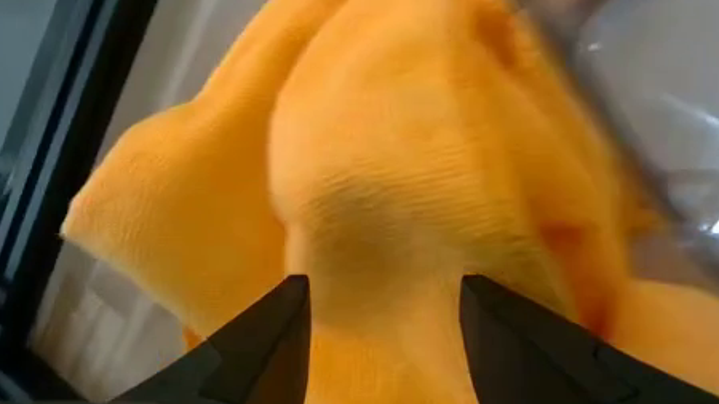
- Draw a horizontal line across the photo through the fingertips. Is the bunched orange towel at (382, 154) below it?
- no
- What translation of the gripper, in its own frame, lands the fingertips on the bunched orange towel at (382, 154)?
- 0.1 cm left; 2.7 cm up; 1.5 cm forward
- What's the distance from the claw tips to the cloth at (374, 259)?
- 1.5 cm
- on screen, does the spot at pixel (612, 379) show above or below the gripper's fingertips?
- below
